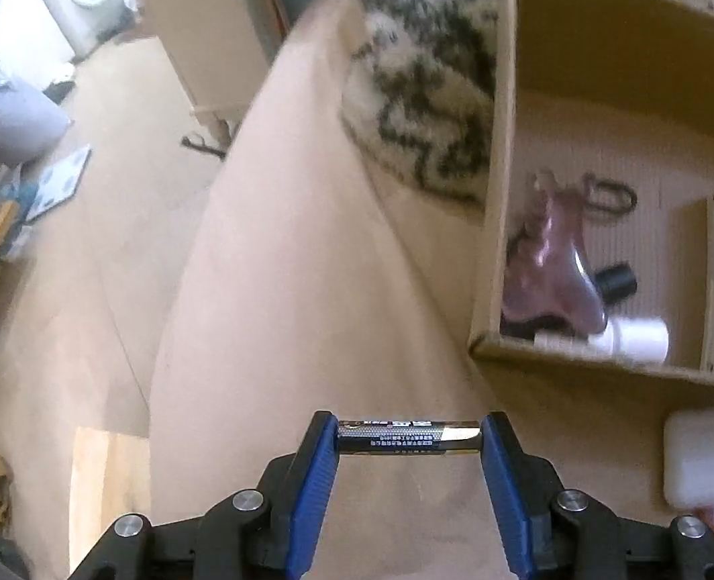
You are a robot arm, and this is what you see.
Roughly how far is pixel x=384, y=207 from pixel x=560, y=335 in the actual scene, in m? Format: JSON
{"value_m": 0.128}
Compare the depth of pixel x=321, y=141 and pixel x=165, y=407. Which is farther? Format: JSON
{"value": "pixel x=321, y=141"}
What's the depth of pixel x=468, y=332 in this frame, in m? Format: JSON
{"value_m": 0.202}
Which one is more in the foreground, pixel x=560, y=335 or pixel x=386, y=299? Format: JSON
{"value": "pixel x=560, y=335"}
